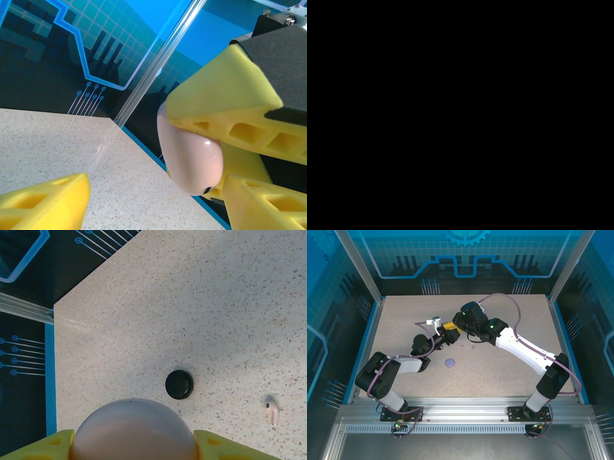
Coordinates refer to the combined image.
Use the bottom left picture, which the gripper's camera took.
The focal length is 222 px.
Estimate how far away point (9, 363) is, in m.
0.65
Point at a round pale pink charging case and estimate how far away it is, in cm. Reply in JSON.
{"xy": [134, 448], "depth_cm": 7.2}
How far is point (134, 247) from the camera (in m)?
0.50
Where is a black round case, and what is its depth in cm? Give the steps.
Location: (179, 384)
Opposite edges: (179, 369), (179, 400)
Size in pixels = 400 - 369 = 31 px
Physical size ~ 4.9 cm
Distance from the camera = focal length * physical size / size in pixels = 222 * 4.9 / 31 = 35.1 cm
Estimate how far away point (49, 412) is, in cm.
67.1
